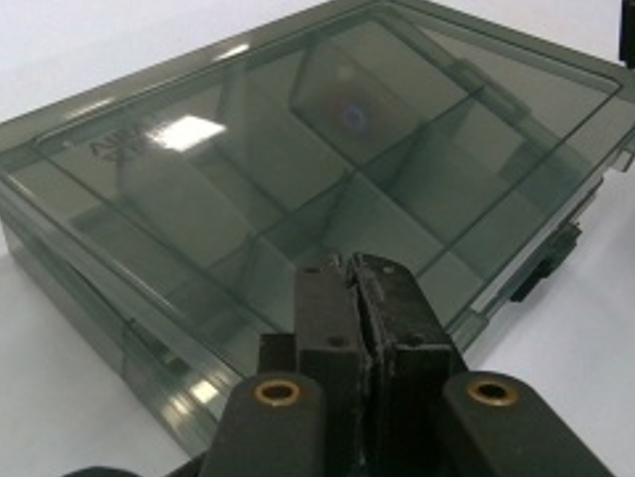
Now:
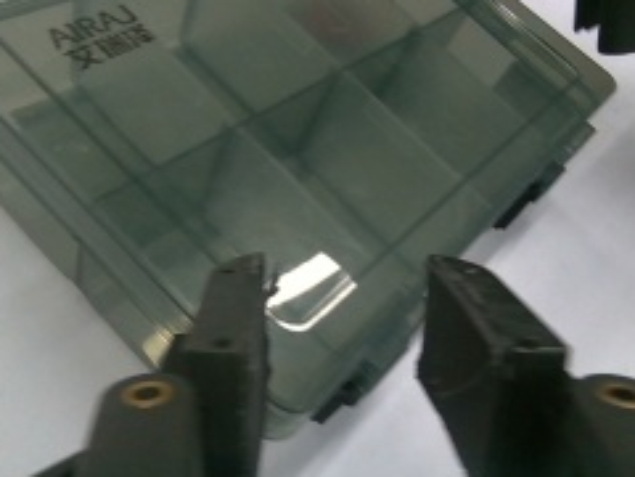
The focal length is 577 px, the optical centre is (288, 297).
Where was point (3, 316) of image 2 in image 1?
[60, 409]
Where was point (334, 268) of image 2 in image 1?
hidden
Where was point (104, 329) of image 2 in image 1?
[147, 417]
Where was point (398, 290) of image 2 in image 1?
hidden
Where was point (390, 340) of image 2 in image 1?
hidden
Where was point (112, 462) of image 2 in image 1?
on the gripper
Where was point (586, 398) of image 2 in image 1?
on the gripper
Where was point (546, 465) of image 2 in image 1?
on the gripper
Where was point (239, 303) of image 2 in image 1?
on the gripper
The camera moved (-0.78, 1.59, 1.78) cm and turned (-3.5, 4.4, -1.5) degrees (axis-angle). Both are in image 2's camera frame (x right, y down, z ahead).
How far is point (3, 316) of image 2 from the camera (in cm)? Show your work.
In image 1: (60, 409)
Lens distortion: small
Without the rotation = (60, 409) rotated by (3.5, -4.4, 1.5) degrees = (7, 369)
Shift in y = 369 - 316 = 53 px
Pixels from centre = 369 - 297 = 72 px
Depth = (focal length × move down - pixels from centre × move ahead) / shift = (577 × 1.59 - 72 × 1.78) / 53 = (917.43 - 128.16) / 53 = 789.27 / 53 = 14.9 cm
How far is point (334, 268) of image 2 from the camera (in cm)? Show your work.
In image 1: hidden, so can't triangulate
Estimated depth ≈ 14.6 cm
